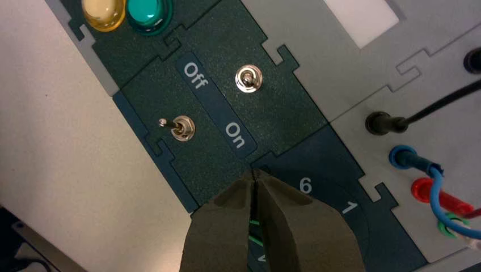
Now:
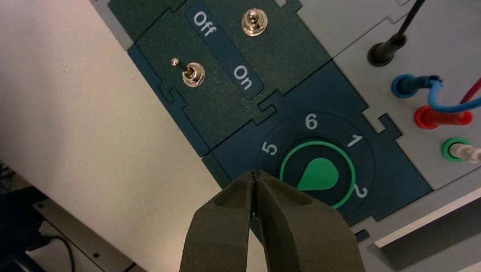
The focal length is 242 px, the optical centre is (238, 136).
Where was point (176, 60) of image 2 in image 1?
[163, 120]
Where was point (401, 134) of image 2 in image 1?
[398, 204]
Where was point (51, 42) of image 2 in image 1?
[32, 63]
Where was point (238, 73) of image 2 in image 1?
[230, 131]
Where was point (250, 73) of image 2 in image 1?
[243, 131]
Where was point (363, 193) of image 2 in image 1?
hidden
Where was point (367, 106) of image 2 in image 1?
[364, 173]
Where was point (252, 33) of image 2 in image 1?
[246, 89]
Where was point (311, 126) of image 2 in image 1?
[305, 190]
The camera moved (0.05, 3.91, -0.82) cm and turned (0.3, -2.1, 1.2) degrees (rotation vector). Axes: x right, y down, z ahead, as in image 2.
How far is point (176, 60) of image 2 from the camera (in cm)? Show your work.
Same point in image 1: (163, 120)
Lens distortion: small
With the camera's turn undone = (163, 120) rotated by (-0.3, 2.1, -1.2) degrees = (172, 123)
Disparity in y = 123 - 60 = 63 px
Pixels from centre = 123 - 136 = -13 px
Depth = (focal length × move down - pixels from centre × move ahead) / disparity = (242 × 3.91 - (-13) × (-0.82)) / 63 = (946.22 - 10.66) / 63 = 935.56 / 63 = 14.9 cm
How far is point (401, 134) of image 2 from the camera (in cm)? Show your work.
Same point in image 1: (398, 204)
Lens distortion: small
With the camera's turn undone = (398, 204) rotated by (-0.3, 2.1, -1.2) degrees = (413, 204)
Disparity in y = 204 - 134 = 70 px
Pixels from centre = 204 - 136 = 68 px
Depth = (focal length × move down - pixels from centre × move ahead) / disparity = (242 × 3.91 - 68 × (-0.82)) / 70 = (946.22 - (-55.76)) / 70 = 1001.98 / 70 = 14.3 cm
